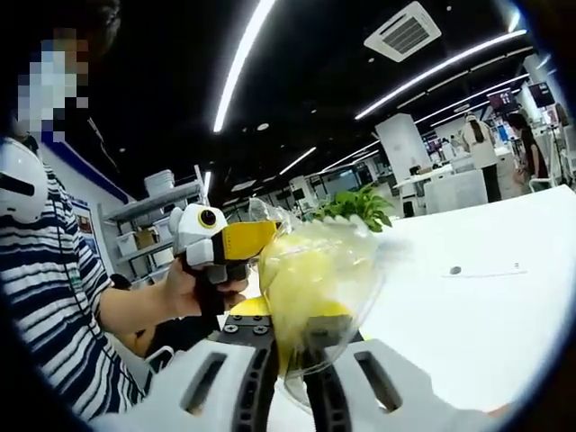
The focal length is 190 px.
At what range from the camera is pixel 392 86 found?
107.91 inches

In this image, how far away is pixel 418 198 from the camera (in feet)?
11.793

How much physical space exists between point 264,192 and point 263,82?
3.648m

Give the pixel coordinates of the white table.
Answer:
[468,306]

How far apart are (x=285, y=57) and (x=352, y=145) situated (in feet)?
12.245

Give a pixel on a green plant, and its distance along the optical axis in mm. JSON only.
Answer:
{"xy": [355, 209], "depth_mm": 726}

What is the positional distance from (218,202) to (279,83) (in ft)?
12.555

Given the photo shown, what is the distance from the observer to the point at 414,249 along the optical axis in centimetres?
62.8

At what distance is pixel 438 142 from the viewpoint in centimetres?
364.6

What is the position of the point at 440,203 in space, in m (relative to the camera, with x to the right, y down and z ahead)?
(0.944, -0.055, 0.914)

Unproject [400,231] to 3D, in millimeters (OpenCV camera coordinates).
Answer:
(583, 102, 883)

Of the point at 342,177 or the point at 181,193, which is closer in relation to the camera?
the point at 181,193

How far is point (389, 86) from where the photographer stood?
2.741m

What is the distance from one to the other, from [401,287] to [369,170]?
16.862ft

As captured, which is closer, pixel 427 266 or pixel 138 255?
pixel 427 266

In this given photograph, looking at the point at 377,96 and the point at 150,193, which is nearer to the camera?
the point at 150,193

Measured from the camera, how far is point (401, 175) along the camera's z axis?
14.300 ft

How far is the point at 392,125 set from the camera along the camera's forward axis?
13.577 ft

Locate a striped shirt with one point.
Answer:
(45, 288)

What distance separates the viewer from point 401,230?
0.890 meters

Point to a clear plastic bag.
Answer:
(317, 281)
